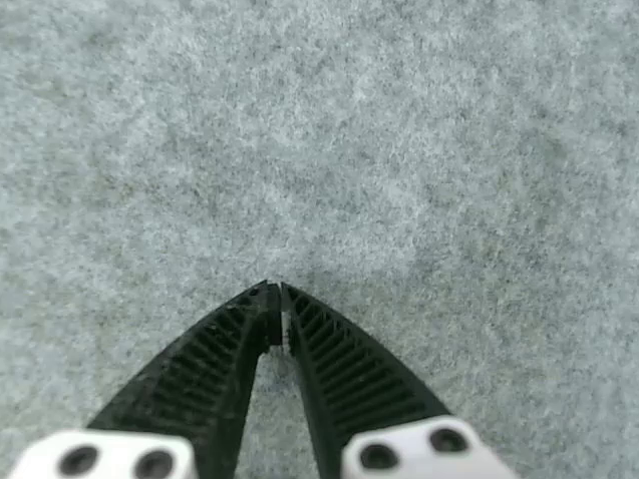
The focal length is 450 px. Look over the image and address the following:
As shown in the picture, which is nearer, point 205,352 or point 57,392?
point 205,352

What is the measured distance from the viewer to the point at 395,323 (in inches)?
5.50

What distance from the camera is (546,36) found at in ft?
0.49

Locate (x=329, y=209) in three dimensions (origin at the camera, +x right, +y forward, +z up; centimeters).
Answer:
(0.3, 13.8, 0.9)

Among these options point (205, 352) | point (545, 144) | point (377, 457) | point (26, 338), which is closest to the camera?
point (377, 457)

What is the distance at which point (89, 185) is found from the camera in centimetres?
12.9

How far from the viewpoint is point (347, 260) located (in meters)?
0.14

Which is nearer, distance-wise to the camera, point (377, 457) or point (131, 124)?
point (377, 457)

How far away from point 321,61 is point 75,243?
0.294ft

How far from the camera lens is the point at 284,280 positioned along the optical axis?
136 millimetres

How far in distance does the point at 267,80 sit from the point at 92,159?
0.06 m

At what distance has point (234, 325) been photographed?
0.11 metres

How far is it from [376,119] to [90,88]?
0.08 metres

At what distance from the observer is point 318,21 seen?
14.0 cm

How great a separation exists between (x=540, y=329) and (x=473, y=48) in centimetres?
9.2

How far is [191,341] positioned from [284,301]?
0.03 meters

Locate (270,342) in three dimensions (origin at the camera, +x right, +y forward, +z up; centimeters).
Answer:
(-1.3, 12.0, -2.7)

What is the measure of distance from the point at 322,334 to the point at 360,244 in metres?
0.04

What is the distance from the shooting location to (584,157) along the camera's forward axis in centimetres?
15.0

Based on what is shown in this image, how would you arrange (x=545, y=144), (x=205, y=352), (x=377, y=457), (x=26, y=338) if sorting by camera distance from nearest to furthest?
1. (x=377, y=457)
2. (x=205, y=352)
3. (x=26, y=338)
4. (x=545, y=144)

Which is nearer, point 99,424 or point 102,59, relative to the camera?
point 99,424

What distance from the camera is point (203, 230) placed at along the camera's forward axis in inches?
5.24

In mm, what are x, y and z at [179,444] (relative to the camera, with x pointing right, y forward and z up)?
(-23, 75, -33)
